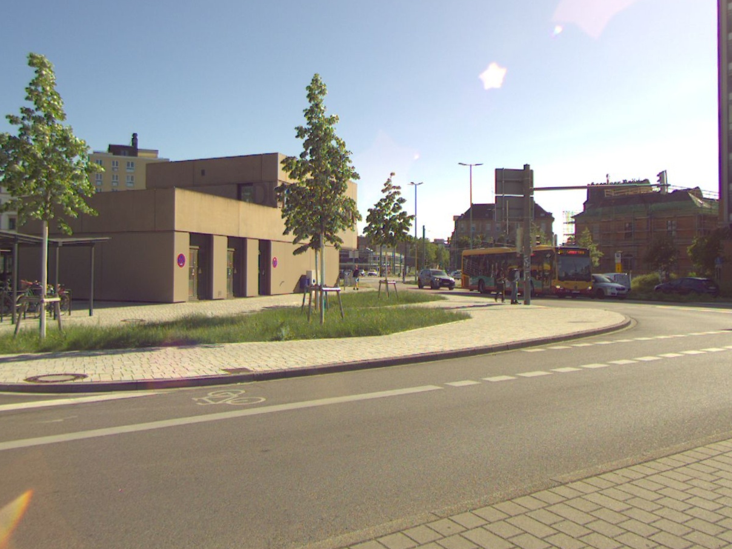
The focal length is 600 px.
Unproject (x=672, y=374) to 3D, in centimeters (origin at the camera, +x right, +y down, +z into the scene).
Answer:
(407, 127, 852)

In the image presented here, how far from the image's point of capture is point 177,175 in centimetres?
3417

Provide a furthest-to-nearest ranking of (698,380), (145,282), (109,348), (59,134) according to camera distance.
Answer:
(145,282), (59,134), (109,348), (698,380)

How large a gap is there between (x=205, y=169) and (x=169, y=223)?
10.7 metres

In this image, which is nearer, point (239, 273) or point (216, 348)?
point (216, 348)

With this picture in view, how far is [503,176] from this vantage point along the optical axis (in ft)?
92.7

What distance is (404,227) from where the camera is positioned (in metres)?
27.9

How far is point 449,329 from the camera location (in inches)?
537

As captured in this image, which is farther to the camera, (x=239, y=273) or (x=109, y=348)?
(x=239, y=273)

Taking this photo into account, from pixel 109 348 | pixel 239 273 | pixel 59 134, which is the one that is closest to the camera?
pixel 109 348

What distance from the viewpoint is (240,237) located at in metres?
29.2

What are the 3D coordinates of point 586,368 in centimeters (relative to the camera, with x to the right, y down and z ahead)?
(308, 127, 884)

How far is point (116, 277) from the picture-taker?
80.3 feet

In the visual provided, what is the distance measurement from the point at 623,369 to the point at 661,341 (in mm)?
3713

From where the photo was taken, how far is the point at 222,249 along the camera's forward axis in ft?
89.2

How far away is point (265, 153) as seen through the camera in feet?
106

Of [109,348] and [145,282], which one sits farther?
[145,282]

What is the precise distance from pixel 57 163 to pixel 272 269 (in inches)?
809

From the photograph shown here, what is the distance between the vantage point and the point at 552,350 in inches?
426

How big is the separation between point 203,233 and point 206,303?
16.7 feet

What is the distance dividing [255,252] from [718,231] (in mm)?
65596

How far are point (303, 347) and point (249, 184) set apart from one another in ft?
77.2

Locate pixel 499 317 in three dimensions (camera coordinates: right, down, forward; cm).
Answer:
(366, 115, 1719)
